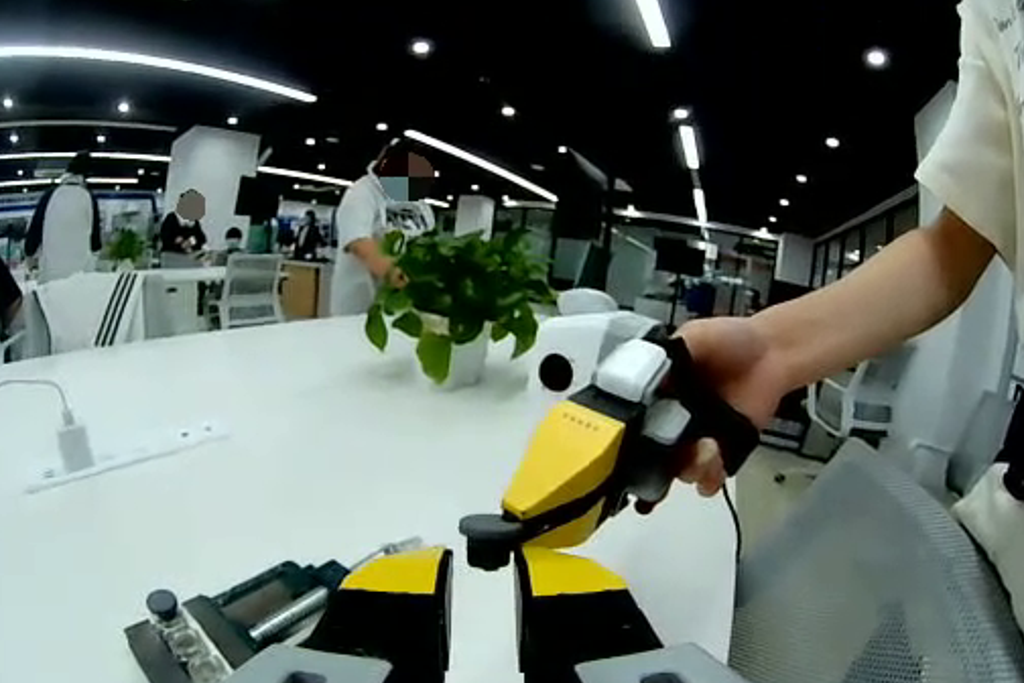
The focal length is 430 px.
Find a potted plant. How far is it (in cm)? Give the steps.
Pixel: (470, 289)
Edges: (370, 308), (533, 308)
Size in pixels = 533 − 370 = 163 px
Real size ≈ 28.3 cm
Distance = focal length × real size ÷ size in pixels = 430 × 28.3 ÷ 163 = 74.7 cm
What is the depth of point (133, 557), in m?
0.236
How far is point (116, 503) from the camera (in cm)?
28.9
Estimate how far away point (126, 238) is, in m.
2.081
